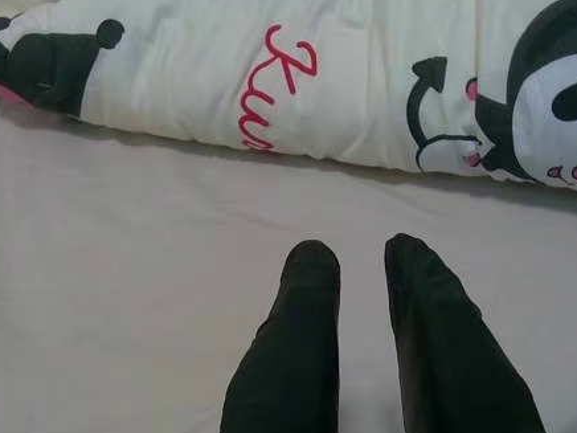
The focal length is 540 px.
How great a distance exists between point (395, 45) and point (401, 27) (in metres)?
0.012

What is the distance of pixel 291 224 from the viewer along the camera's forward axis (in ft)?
1.001

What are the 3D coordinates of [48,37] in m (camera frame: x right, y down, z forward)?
(-0.153, -0.114, 0.348)

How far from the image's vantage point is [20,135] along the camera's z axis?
0.407 metres

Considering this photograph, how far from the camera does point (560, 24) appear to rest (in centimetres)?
24.8

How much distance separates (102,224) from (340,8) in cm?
19.0

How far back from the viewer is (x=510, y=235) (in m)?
0.276

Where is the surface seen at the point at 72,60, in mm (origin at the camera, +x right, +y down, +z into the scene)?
(-136, -99, 344)

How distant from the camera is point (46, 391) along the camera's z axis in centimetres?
26.7

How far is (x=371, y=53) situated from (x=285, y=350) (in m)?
0.243

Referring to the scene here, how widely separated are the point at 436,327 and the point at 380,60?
0.234 m

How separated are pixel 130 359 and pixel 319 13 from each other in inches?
8.34

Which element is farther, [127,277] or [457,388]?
[127,277]

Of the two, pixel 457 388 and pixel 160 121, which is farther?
pixel 160 121

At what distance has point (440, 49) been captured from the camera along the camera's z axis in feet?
0.891

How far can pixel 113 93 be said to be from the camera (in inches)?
13.62

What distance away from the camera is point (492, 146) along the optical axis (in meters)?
0.262

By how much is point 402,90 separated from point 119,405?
20.6 centimetres

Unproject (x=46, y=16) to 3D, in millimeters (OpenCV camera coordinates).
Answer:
(-158, -131, 357)

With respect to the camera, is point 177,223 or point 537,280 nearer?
point 537,280

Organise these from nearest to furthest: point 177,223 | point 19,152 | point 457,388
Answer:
point 457,388 < point 177,223 < point 19,152

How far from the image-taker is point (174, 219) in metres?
0.324

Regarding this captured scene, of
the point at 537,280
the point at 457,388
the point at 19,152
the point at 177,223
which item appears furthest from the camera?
the point at 19,152
